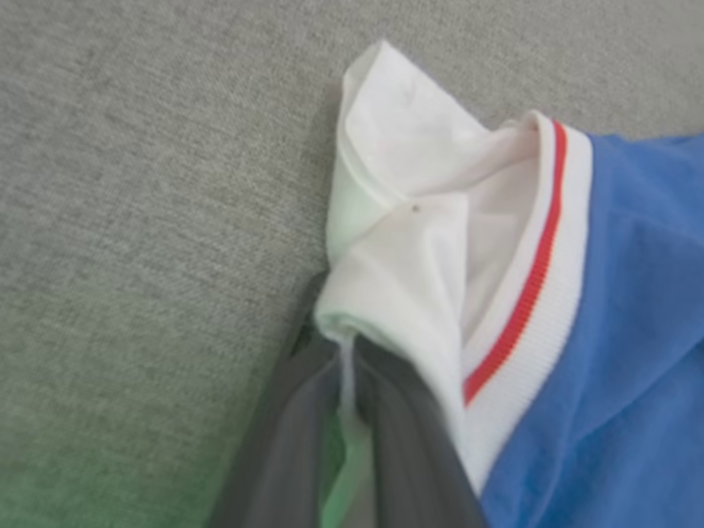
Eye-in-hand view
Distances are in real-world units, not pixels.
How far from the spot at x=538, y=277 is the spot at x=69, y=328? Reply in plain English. approx 3.6 inches
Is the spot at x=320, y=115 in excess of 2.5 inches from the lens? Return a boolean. true
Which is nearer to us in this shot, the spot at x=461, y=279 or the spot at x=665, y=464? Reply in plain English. the spot at x=461, y=279
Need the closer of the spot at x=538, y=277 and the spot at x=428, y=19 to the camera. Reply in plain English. The spot at x=538, y=277 is in front.
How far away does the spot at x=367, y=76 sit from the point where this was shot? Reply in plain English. Looks like 4.1 inches.
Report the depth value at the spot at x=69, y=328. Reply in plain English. 3.1 inches from the camera.
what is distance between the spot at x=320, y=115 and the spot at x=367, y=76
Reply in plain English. Best guess: 0.5 inches.
